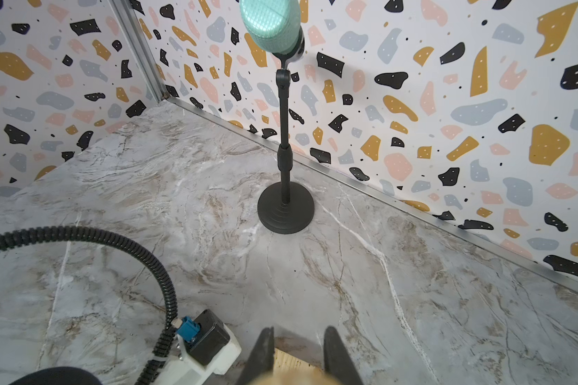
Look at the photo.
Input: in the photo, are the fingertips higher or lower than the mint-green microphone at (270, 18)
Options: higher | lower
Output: lower
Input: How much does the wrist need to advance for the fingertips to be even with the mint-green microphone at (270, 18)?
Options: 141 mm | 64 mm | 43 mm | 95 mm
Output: 141 mm
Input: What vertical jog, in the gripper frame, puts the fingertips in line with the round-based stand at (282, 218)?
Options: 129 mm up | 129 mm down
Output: 129 mm down
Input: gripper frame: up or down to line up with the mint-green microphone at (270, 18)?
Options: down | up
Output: up
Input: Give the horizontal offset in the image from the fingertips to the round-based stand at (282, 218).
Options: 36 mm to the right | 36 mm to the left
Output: 36 mm to the left
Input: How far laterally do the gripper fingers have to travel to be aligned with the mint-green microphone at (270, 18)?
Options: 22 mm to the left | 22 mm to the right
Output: 22 mm to the left
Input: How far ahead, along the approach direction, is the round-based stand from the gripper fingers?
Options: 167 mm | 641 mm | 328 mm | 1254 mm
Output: 328 mm
